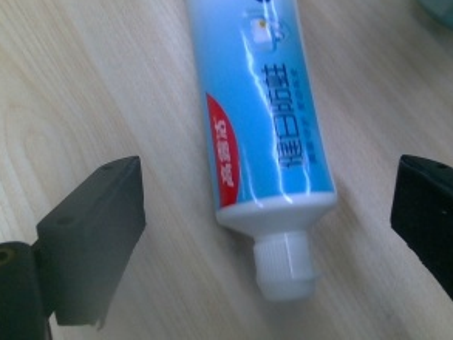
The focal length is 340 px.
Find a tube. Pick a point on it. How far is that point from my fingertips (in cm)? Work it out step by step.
Where the fingertips would meet: at (264, 173), depth ≈ 11.2 cm
Tube: at (271, 178), depth ≈ 9.2 cm
Ahead = object depth − fingertip depth = 9.2 − 11.2 = -2.0 cm
Right of the fingertips ≈ 0.0 cm
Down from the fingertips ≈ 0.0 cm
Distance = √(ahead² + right² + down²) = √((-2.0)² + 0.0² + 0.0²) = 2.0 cm
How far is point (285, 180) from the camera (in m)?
0.092
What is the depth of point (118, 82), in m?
0.135
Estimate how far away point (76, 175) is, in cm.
12.8
